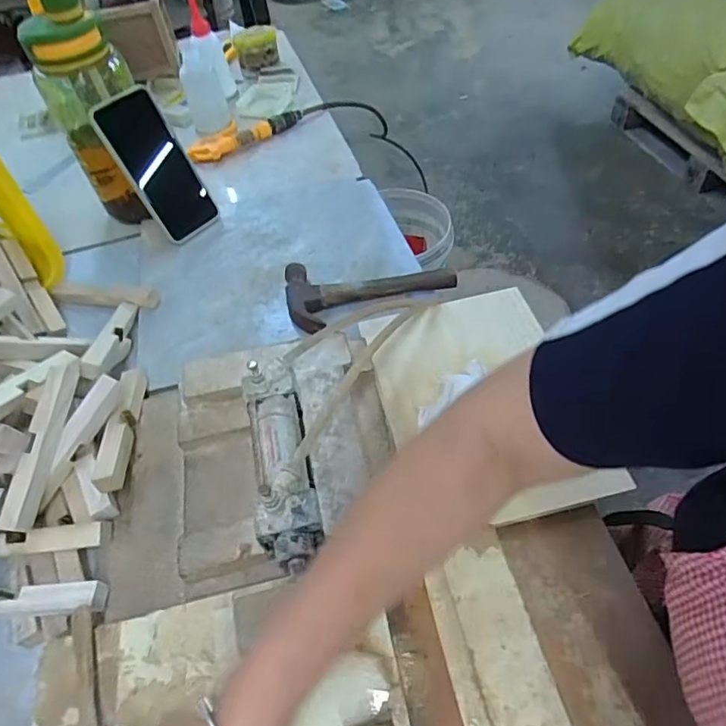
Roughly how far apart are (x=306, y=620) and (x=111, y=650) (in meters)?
0.187

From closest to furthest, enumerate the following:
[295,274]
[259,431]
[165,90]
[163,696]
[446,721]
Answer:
[446,721]
[163,696]
[259,431]
[295,274]
[165,90]

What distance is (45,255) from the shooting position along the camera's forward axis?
0.641 metres

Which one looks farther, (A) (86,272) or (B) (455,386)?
(A) (86,272)

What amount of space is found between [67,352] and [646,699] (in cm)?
56.0

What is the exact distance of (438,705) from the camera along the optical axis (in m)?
0.308

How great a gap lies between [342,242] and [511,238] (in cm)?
115.1

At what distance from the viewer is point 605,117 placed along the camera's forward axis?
81.22 inches

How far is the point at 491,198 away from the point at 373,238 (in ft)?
4.233

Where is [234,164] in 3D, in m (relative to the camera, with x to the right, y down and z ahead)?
(-0.193, -0.299, 0.808)

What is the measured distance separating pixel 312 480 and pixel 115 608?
0.591ft

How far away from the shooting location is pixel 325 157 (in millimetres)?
802

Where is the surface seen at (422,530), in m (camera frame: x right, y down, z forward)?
(0.032, 0.090, 0.285)

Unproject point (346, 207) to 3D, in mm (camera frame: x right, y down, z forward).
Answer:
(-22, -209, 717)

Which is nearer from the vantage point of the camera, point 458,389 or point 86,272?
point 458,389

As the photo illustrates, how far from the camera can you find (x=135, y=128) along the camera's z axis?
2.077 ft

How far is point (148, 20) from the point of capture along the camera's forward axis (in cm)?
90.9

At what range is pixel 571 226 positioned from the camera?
1693mm

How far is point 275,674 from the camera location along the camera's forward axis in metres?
0.250

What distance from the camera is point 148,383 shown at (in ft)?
1.805

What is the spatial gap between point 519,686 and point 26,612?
35.7 cm

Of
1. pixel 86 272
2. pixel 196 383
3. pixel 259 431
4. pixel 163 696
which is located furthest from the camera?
pixel 86 272

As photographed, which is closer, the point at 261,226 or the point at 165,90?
the point at 261,226
